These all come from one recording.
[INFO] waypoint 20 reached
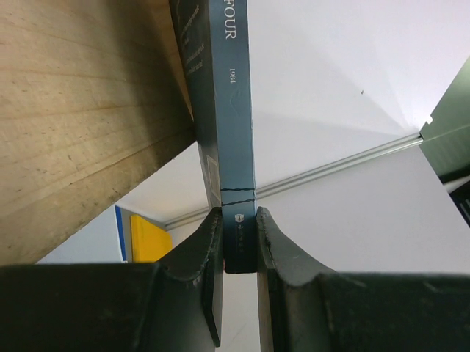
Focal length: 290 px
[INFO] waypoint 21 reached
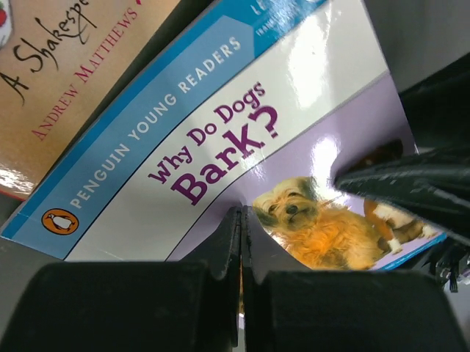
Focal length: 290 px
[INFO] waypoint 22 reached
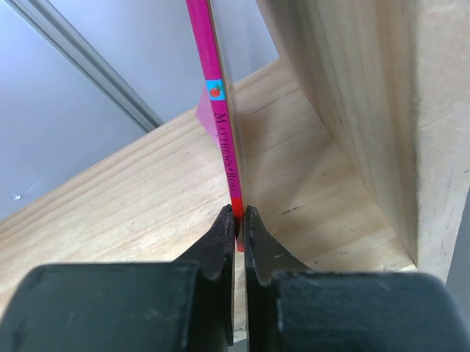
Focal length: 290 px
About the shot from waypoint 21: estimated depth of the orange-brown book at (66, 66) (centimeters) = 8.8
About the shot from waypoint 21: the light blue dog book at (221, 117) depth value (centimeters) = 12.1
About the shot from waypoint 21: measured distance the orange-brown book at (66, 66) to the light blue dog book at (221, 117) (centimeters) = 5.7
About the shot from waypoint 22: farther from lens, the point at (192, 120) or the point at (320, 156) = point at (192, 120)
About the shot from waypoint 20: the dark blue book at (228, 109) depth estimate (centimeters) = 11.1
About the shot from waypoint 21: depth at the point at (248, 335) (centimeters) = 7.0
